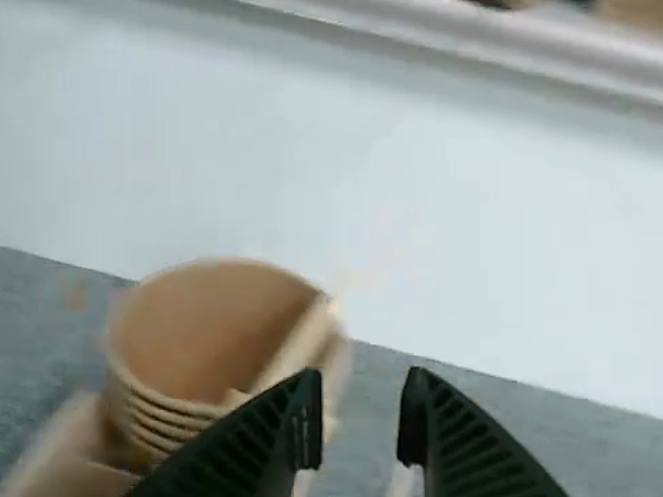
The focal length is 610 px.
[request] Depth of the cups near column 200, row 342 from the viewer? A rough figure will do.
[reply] 0.23 meters
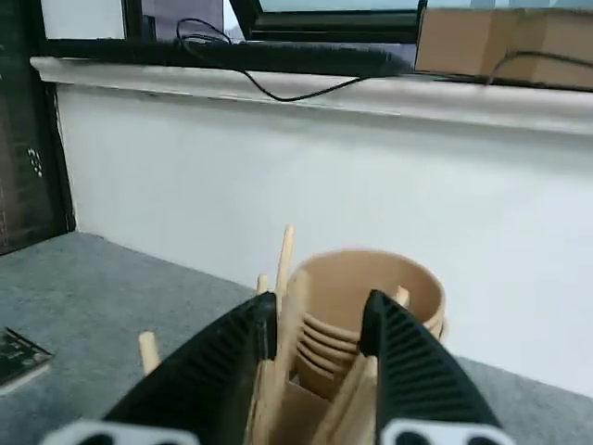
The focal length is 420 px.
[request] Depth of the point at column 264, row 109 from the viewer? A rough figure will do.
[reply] 0.46 meters
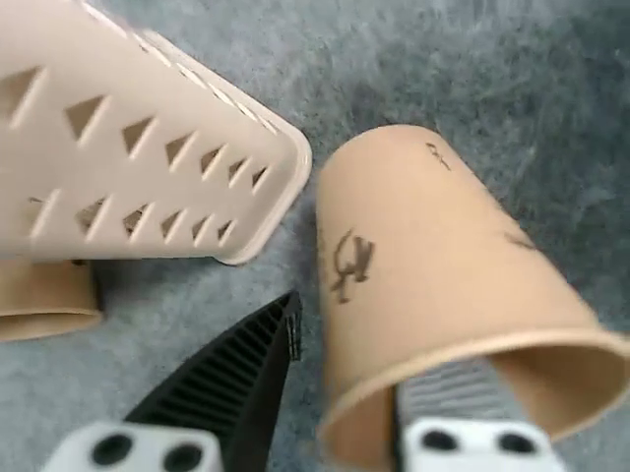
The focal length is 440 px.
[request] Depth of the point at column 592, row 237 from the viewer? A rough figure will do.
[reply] 0.15 meters
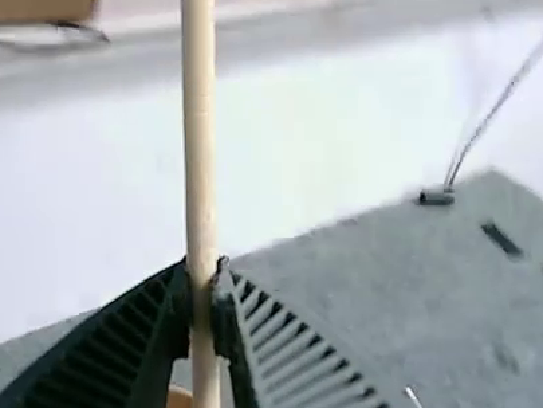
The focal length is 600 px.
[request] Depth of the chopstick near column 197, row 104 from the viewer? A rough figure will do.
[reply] 0.12 meters
